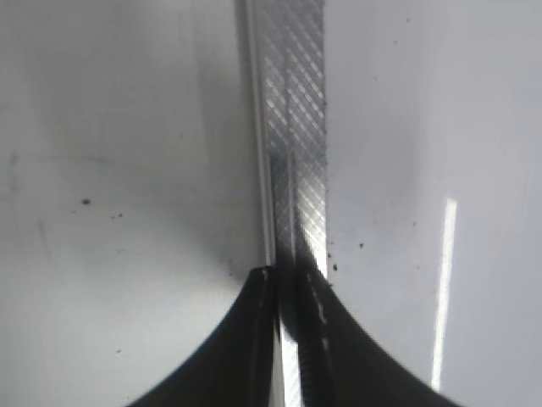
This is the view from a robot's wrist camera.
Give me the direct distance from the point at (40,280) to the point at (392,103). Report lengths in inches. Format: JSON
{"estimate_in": 4.3}
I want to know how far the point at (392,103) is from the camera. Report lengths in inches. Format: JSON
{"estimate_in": 4.6}
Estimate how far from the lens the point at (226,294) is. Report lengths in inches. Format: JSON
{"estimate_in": 5.0}
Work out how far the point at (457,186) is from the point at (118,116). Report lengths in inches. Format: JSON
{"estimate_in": 4.0}
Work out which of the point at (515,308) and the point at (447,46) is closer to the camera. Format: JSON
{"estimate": "point at (447,46)"}
